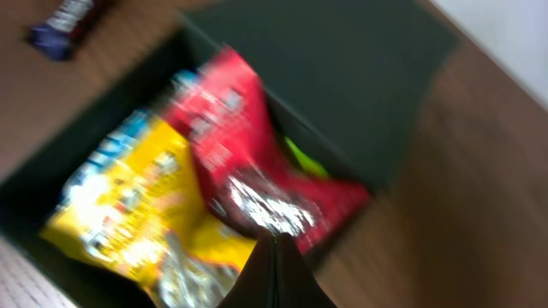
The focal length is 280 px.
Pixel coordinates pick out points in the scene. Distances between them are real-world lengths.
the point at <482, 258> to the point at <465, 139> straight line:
12.4 cm
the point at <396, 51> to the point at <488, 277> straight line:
25.4 cm
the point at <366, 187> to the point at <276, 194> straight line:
6.6 cm
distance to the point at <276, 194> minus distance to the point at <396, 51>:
-13.1 cm
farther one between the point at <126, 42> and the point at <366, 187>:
the point at <126, 42>
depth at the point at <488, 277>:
27.7 cm
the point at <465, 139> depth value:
30.2 cm
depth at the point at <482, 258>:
28.0 cm
